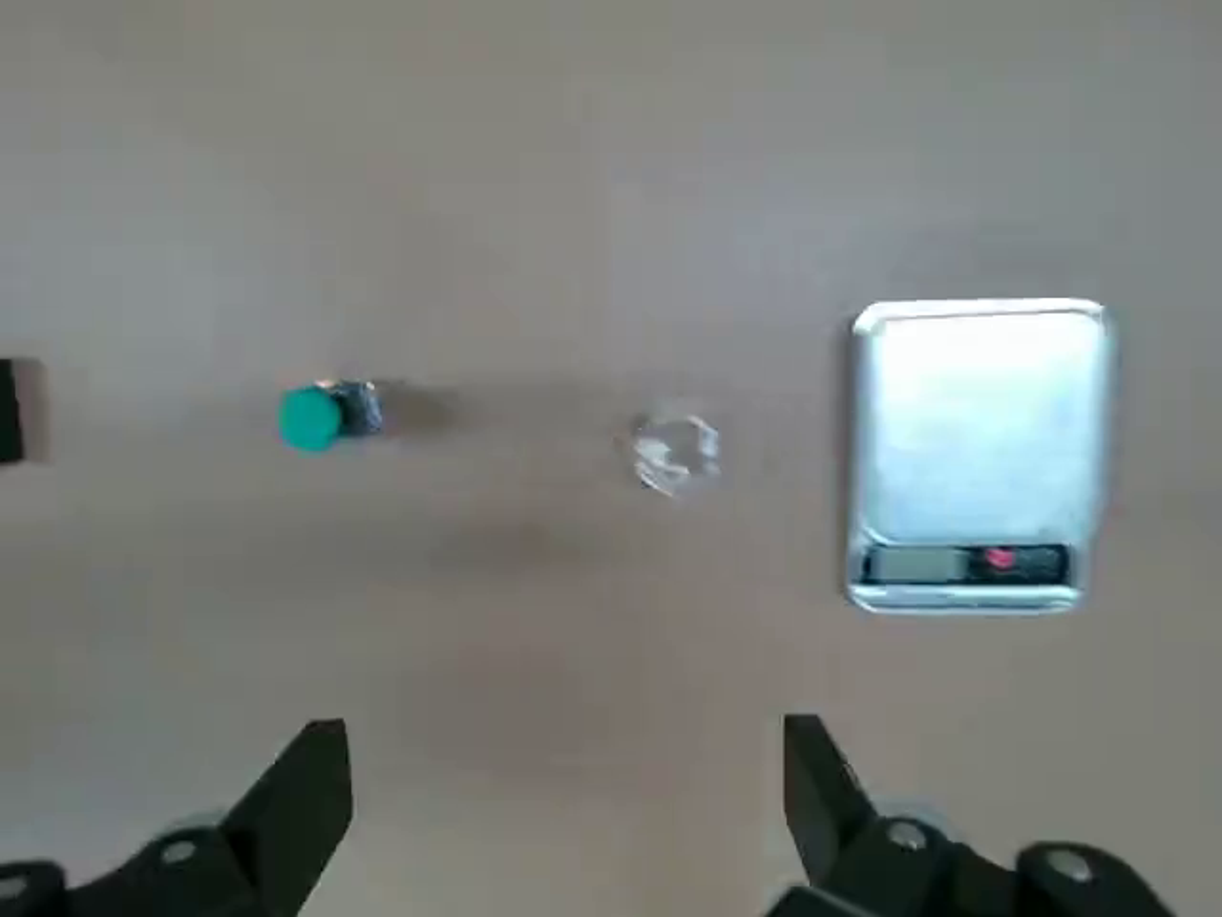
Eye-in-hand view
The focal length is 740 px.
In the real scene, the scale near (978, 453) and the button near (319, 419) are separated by 40cm, point to point.
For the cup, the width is 6cm.
